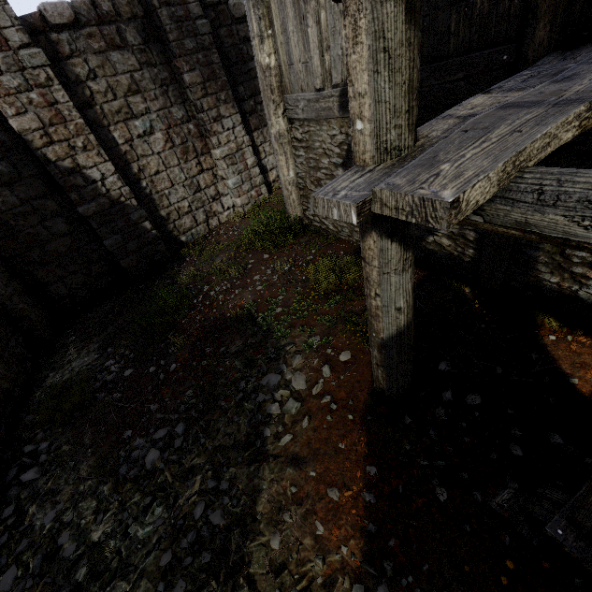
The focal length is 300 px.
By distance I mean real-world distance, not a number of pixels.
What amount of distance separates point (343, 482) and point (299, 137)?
626 centimetres

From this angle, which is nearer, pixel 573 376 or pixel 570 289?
pixel 573 376

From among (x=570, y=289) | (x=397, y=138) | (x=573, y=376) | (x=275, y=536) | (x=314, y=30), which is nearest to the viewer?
(x=397, y=138)

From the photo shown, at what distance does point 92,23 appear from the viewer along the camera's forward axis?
22.9 ft

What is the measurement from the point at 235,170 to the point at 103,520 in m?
9.48

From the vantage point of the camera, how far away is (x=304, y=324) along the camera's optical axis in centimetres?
504

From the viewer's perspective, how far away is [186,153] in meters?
9.23

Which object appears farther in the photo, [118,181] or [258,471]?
[118,181]

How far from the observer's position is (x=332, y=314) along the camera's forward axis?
5002mm

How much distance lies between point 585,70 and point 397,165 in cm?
133

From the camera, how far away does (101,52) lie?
7.24m

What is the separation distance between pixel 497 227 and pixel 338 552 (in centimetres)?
284

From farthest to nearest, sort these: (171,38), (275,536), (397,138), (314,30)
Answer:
(171,38) → (314,30) → (275,536) → (397,138)

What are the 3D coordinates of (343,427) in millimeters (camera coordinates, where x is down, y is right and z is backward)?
(1513, 545, -3431)

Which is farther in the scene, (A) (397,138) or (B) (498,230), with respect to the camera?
(A) (397,138)

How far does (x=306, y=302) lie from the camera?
544 cm

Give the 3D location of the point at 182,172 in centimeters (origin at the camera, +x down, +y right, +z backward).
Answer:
(-383, -352, -931)

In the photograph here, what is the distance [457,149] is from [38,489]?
234 inches

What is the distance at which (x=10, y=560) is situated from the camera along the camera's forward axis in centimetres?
335

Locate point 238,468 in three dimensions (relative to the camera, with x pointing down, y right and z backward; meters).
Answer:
(1.98, -0.66, -3.45)

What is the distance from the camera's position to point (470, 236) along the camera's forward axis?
4149 mm

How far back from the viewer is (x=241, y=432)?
150 inches

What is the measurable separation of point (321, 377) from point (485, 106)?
3.31m
